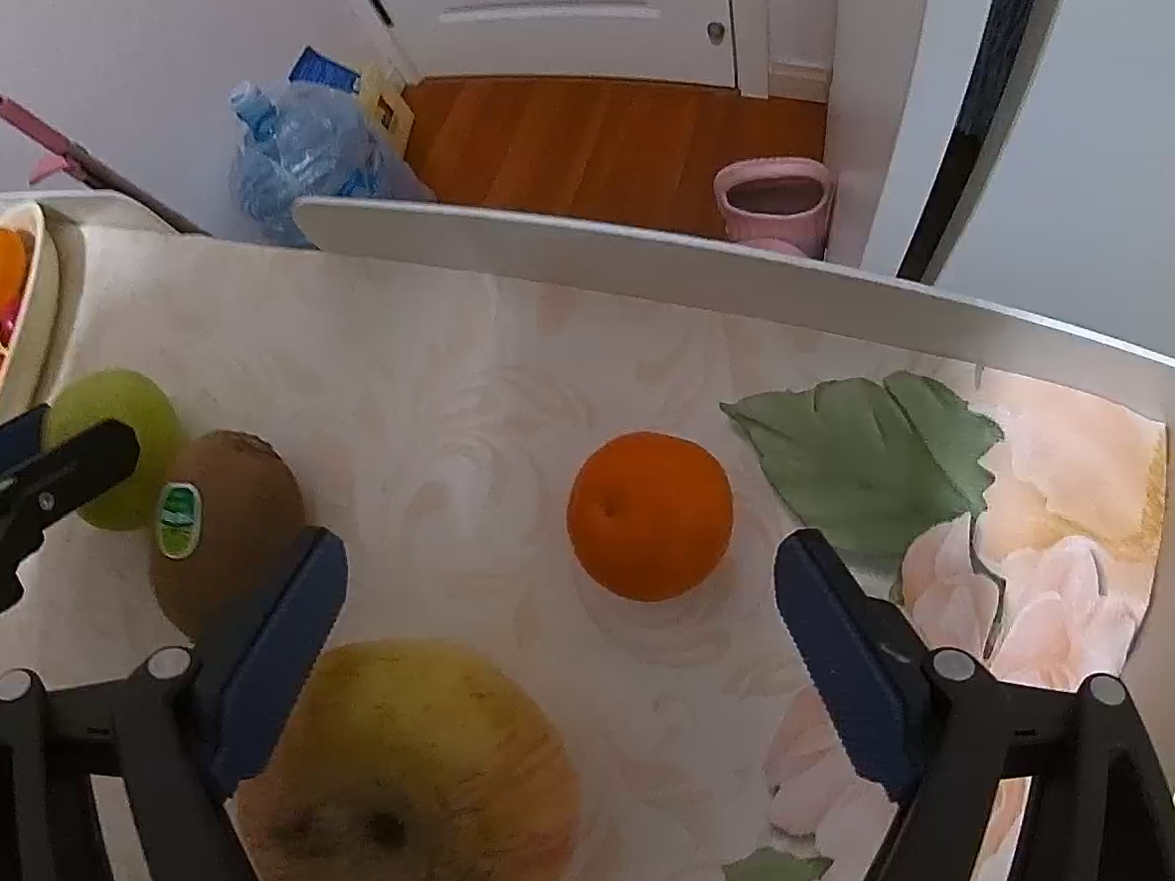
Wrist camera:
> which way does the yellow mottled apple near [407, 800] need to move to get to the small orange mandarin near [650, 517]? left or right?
right
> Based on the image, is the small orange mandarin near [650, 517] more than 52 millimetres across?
no
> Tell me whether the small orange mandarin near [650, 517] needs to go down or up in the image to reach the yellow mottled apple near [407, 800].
down
